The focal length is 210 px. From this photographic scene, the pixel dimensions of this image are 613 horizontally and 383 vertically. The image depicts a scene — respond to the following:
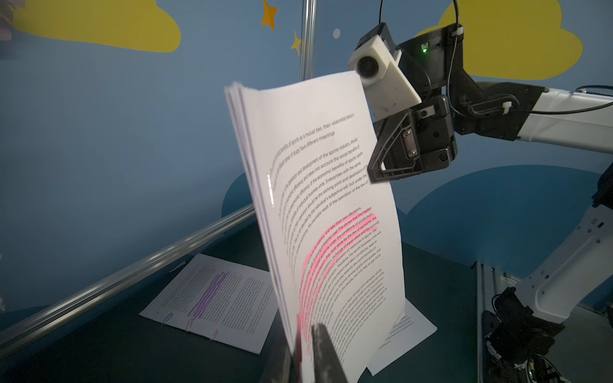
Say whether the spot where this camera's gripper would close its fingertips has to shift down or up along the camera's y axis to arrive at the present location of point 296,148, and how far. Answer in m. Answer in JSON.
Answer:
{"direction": "up", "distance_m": 0.086}

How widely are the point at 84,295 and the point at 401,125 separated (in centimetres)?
62.0

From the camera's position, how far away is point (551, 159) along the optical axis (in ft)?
1.738

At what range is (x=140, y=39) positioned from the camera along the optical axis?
1.300 feet

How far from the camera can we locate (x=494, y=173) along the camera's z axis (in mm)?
597

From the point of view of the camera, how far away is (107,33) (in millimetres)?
360

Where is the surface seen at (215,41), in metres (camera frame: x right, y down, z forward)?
(-0.203, -0.367, 0.503)

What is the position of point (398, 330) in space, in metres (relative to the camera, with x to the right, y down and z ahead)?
(0.224, 0.266, 0.502)

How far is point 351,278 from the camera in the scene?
197 mm

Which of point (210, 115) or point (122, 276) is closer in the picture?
point (122, 276)

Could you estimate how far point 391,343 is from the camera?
0.477 m

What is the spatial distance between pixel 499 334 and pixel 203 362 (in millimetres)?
610

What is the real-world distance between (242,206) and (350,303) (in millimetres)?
607

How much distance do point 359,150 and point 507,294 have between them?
501 mm

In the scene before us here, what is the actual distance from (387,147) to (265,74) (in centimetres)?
57.0

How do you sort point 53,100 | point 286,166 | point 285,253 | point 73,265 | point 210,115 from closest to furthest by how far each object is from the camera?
point 285,253 → point 286,166 → point 53,100 → point 73,265 → point 210,115

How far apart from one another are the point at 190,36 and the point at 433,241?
34.58 inches

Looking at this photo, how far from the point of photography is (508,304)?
43.5 cm

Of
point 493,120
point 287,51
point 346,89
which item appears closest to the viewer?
point 346,89

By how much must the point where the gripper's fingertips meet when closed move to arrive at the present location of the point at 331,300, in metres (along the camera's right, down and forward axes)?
(0.024, 0.020, 0.082)

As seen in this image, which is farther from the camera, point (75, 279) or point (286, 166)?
point (75, 279)

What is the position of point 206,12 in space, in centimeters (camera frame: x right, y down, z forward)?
(-20.9, -40.0, 46.8)

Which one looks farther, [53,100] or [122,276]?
[122,276]

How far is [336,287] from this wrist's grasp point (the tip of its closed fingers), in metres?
0.092

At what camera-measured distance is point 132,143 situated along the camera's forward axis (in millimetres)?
437

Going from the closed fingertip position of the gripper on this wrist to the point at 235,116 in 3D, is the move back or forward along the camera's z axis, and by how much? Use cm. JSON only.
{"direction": "back", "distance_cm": 1.7}

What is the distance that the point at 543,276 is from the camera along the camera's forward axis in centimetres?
38.9
